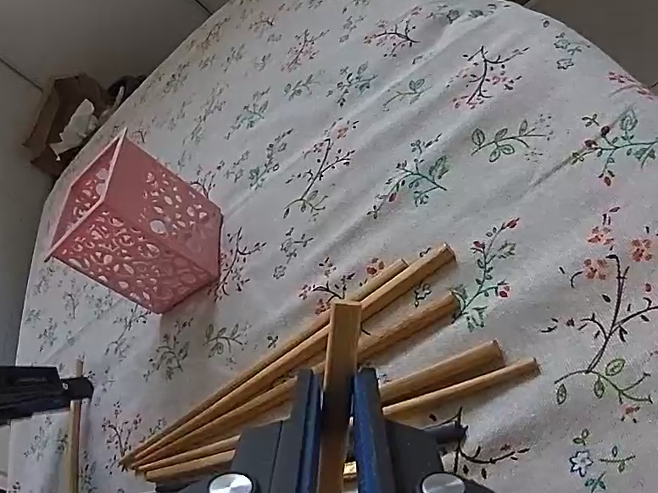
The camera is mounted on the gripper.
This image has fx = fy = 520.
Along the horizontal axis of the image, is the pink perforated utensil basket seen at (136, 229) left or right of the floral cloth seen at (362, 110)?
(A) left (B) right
(A) left

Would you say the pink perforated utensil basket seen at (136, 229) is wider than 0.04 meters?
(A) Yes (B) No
(A) Yes

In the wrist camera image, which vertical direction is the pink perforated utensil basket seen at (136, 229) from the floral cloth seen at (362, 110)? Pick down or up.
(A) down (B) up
(A) down

